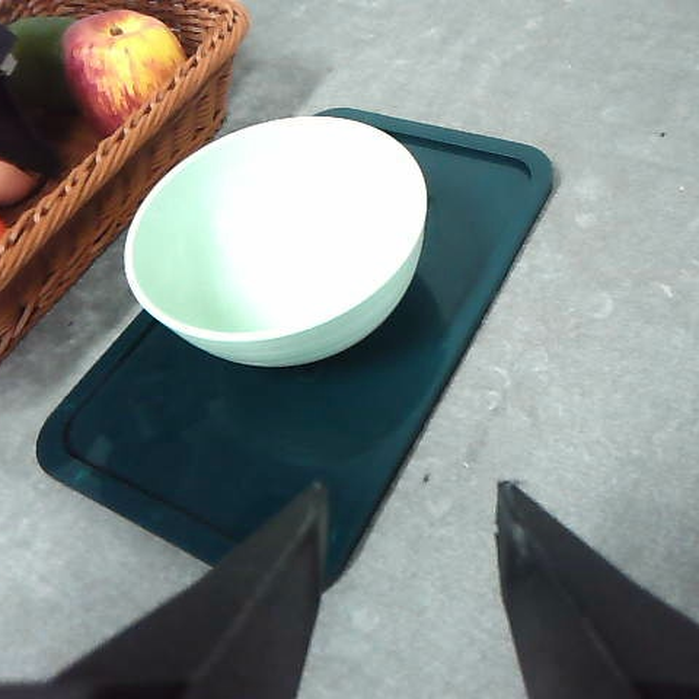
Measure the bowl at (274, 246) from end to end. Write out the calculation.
Actual size: about 13.0 cm
Edges: (125, 241), (421, 241)
Apparent size = 421 - 125 = 296 px
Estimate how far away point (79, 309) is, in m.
0.359
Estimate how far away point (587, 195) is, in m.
0.355
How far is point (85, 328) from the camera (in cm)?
35.1
